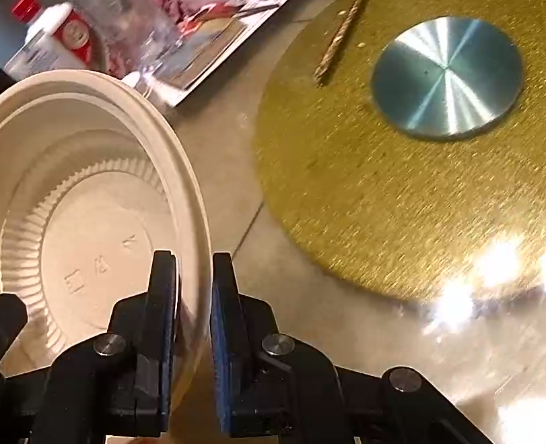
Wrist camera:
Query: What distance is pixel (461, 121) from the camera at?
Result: 248 millimeters.
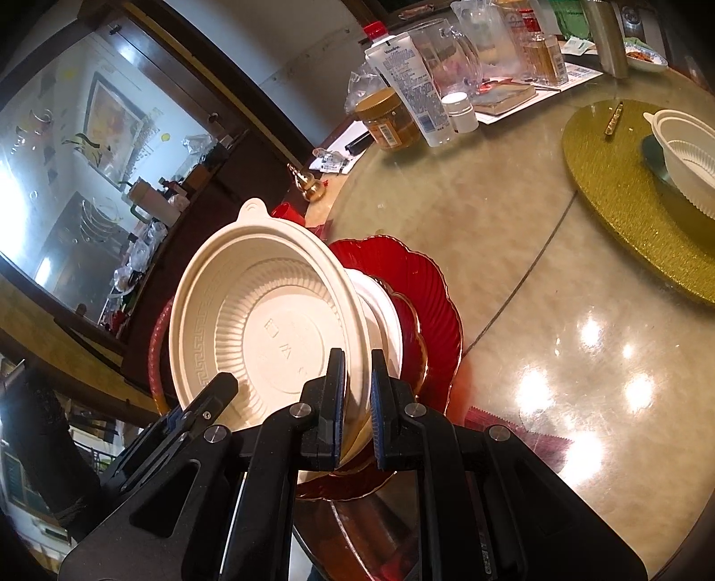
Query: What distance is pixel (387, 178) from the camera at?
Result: 377 millimeters.
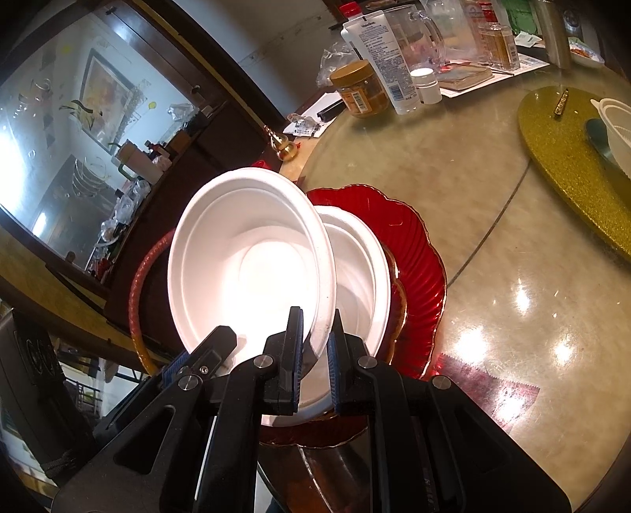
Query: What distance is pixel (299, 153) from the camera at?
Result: 436 millimeters.
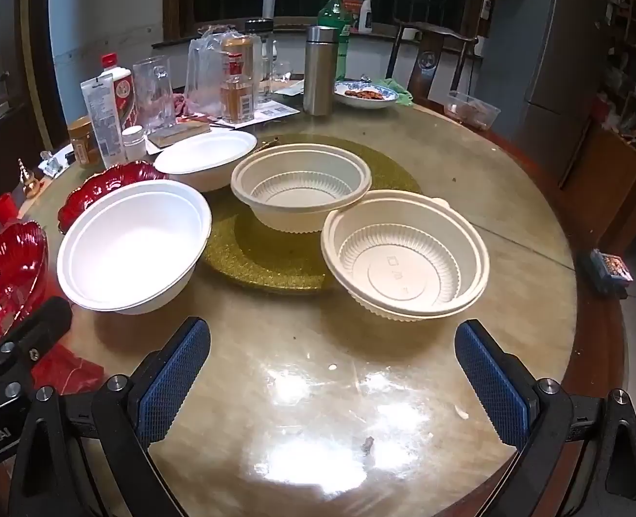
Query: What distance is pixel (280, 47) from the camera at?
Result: 1309 millimeters.
